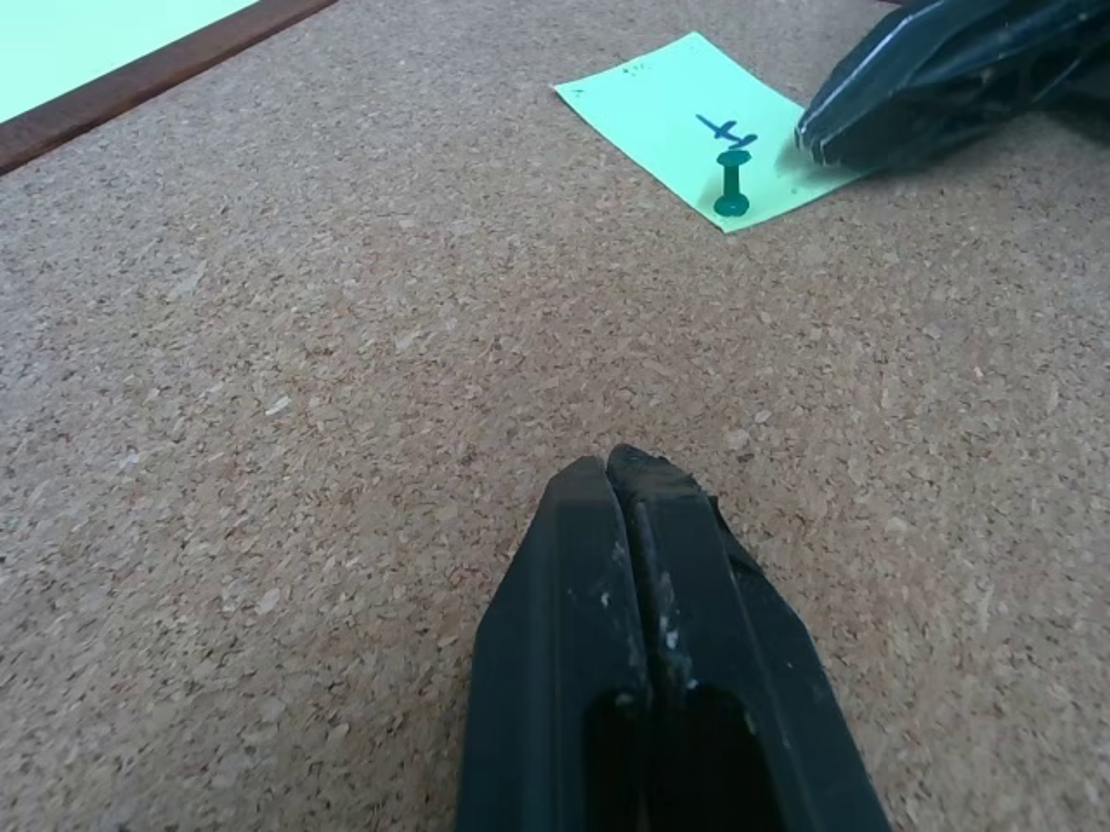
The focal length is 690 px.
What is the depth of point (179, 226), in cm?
14.9
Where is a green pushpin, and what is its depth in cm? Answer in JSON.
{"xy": [731, 203], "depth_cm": 14.8}
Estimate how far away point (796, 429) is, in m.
0.113
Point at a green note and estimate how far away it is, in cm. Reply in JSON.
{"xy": [680, 104], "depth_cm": 18.0}
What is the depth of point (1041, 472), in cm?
10.7
